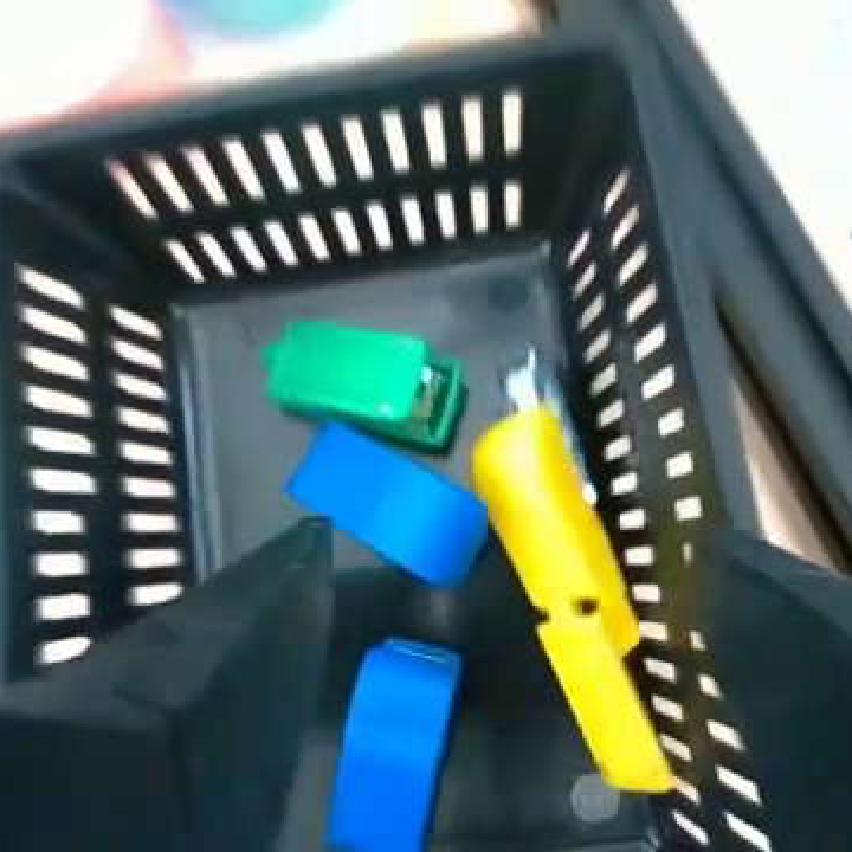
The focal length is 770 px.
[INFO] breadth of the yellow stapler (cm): 1.7
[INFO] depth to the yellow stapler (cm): 14.4
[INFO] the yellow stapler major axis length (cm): 7.4
